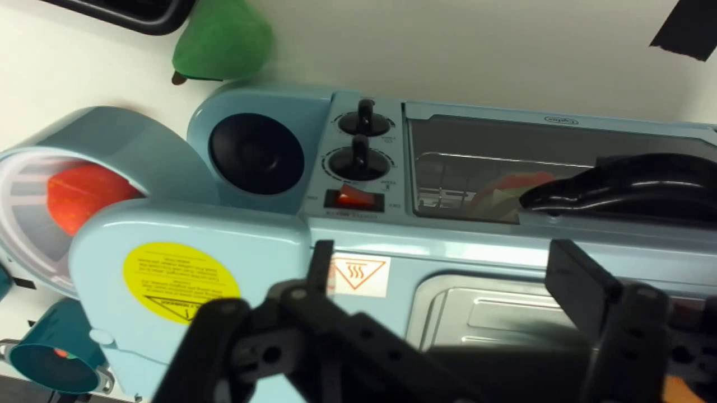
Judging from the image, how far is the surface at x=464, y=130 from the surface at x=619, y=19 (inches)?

Approximately 6.1 inches

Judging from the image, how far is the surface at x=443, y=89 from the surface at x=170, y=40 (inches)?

Approximately 9.4 inches

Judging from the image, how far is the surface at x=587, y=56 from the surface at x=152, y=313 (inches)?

Approximately 14.7 inches

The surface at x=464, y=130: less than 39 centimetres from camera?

Yes

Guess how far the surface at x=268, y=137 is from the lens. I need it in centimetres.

Approximately 35.7 centimetres

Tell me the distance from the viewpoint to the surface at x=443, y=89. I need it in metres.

Approximately 0.362 metres

